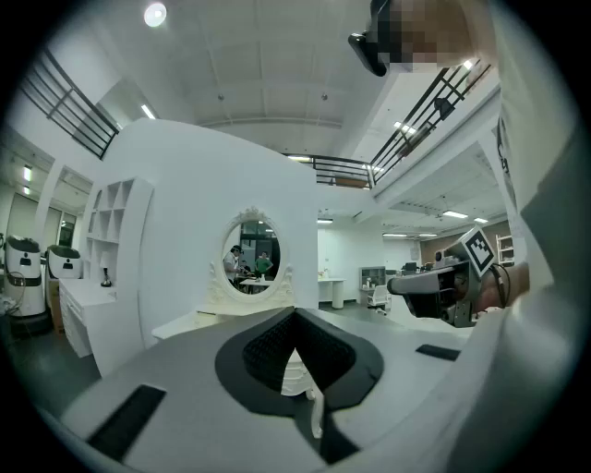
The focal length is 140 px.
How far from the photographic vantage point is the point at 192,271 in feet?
3.10

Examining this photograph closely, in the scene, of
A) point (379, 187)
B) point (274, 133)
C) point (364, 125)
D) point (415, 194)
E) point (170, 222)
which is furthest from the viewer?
point (274, 133)

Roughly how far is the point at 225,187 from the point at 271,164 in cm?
44.9

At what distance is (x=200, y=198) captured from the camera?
1.06 m

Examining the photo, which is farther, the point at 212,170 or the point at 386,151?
the point at 386,151

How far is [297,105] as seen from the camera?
3.31 meters

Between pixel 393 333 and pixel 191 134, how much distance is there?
2146 mm

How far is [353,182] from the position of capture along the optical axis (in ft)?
10.25

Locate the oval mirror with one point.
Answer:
[251,254]

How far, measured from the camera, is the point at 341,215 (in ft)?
13.06

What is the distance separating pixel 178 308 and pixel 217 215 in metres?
0.86

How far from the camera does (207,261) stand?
37.87 inches

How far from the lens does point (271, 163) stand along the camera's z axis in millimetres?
1175

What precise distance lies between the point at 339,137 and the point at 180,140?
4.90 m

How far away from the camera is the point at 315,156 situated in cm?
298.2

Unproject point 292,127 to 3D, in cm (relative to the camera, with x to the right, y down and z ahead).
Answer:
(-11.3, -371.6, 406.3)

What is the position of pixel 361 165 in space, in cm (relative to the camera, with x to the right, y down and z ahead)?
(171.9, -182.0, 321.8)

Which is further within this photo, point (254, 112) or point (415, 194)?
point (254, 112)
